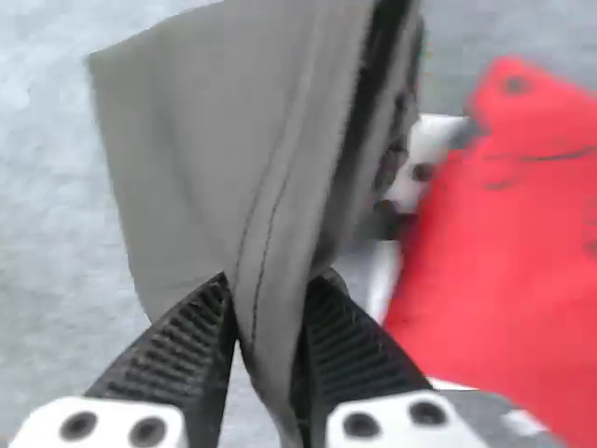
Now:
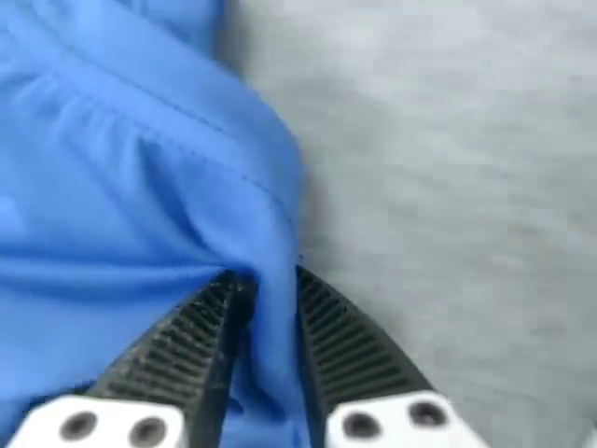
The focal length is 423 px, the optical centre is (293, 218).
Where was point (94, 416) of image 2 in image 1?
on the gripper
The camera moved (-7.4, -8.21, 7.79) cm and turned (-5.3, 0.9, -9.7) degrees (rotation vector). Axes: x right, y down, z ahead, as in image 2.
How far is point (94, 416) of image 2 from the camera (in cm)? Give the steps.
Match in image 1: it moves with the camera, so can't triangulate
Depth ~ 7.4 cm
